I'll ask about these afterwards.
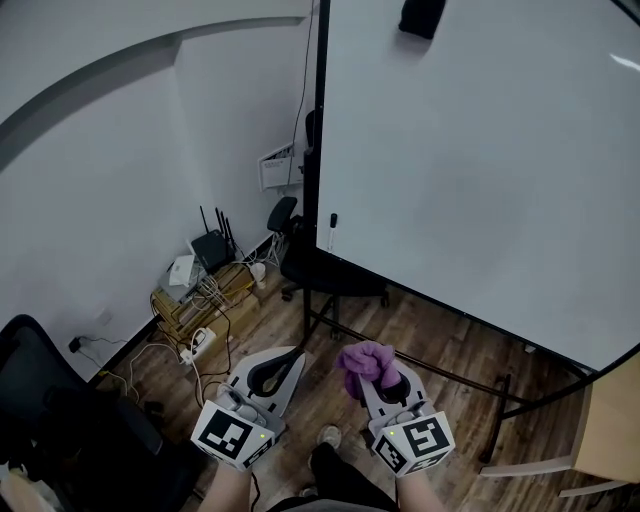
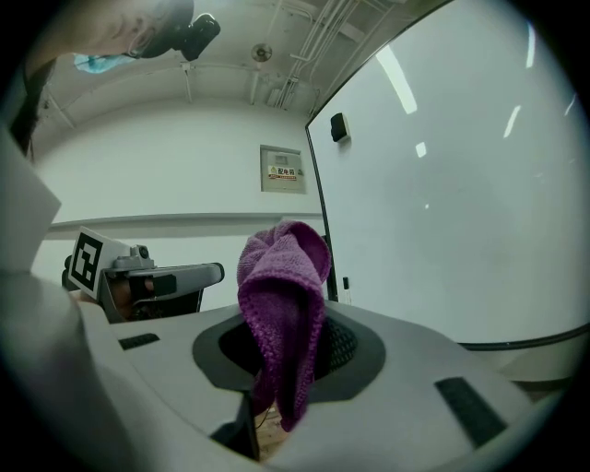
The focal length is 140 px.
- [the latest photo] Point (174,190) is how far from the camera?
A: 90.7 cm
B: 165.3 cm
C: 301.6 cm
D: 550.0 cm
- A: 90.7 cm
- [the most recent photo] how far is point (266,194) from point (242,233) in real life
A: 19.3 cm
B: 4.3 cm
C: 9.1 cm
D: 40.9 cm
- D: 40.9 cm
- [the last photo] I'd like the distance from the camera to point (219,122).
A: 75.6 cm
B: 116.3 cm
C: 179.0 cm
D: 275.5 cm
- B: 116.3 cm
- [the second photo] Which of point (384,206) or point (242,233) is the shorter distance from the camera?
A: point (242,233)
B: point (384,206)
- B: point (384,206)
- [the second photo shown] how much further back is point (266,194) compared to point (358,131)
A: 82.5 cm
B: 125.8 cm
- A: 82.5 cm
